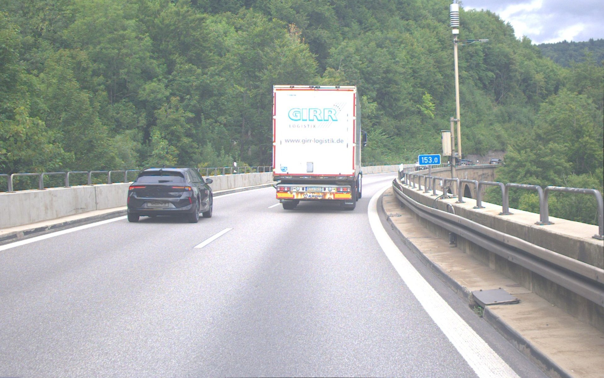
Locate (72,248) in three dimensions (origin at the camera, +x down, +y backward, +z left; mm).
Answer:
(1095, -18874, 3986)

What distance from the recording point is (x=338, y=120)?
3217 cm

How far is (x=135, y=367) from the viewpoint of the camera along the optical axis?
803 centimetres

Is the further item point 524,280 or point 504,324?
point 524,280

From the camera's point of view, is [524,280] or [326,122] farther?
[326,122]

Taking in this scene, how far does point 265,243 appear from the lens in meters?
20.5

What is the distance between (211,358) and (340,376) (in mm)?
1190

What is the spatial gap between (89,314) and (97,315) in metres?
0.11

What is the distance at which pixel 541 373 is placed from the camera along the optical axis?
26.0 feet

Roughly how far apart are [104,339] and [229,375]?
1.96 metres

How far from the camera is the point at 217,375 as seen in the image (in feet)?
25.7

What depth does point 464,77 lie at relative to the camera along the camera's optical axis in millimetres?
20351

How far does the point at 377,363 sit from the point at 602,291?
184 cm

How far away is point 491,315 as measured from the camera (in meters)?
11.0

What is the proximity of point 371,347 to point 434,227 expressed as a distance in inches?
574

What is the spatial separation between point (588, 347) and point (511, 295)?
121 inches

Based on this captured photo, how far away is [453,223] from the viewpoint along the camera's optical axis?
18032 millimetres

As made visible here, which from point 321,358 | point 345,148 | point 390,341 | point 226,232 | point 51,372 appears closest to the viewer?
point 51,372

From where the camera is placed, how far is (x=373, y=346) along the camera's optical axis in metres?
9.15

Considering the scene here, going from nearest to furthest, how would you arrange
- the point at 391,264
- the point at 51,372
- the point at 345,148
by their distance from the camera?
the point at 51,372 → the point at 391,264 → the point at 345,148

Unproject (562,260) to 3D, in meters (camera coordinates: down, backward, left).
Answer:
(0.66, -9.52, -2.32)

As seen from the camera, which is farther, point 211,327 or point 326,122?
point 326,122

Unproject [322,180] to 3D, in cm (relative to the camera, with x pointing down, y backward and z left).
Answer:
(-16, -3603, -77)
